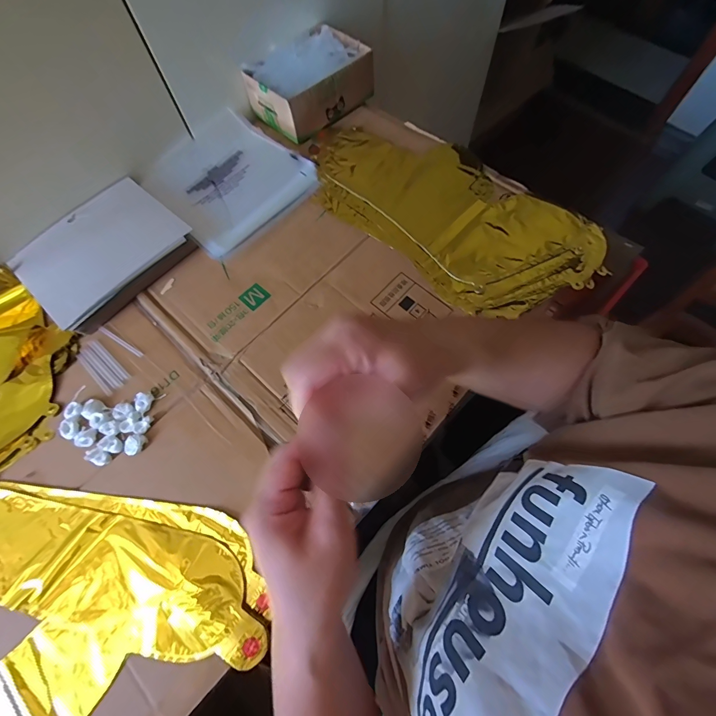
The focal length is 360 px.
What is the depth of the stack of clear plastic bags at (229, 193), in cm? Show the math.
Endpoints: (201, 246), (312, 162)
True size ≈ 22.5 cm
Size in the image = √((312 − 201)² + (246 − 162)²) = 139 px
Depth = focal length × true size / size in the image = 360 × 22.5 / 139 = 58.3 cm
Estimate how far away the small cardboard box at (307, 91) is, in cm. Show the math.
Endpoints: (256, 115), (368, 46)
True size ≈ 22.1 cm
Size in the image = √((368 − 256)² + (115 − 46)²) = 132 px
Depth = focal length × true size / size in the image = 360 × 22.1 / 132 = 60.3 cm
